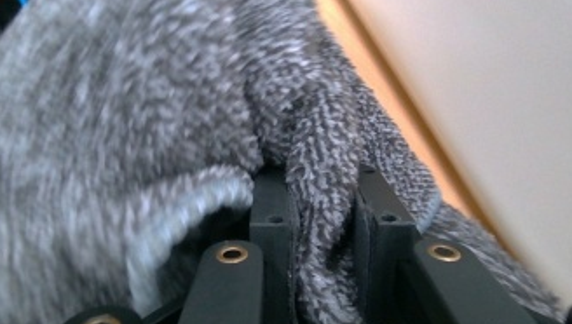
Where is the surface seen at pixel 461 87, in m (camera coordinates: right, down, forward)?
(0.073, -0.031, 0.159)

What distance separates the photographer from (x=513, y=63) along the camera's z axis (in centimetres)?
16.7

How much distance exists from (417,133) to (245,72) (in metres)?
0.09

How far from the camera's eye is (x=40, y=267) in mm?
69

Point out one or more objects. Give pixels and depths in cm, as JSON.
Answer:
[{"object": "grey cloth", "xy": [129, 114], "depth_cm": 7.3}]

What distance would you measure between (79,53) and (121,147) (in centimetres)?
2.1

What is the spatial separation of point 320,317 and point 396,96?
107 millimetres

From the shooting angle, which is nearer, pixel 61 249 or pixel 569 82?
pixel 61 249

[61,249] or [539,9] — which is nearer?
[61,249]

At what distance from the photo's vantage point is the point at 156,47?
7.5 cm

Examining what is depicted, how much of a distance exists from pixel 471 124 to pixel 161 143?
12.8cm

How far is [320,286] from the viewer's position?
7.2 cm

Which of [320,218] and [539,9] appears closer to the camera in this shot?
[320,218]

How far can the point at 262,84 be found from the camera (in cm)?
8.2

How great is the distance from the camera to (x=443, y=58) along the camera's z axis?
6.33 inches

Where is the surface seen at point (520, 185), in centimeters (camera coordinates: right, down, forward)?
(9.0, 0.9, 14.5)

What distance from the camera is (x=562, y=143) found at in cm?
15.7

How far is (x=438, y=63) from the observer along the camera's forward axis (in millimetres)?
159
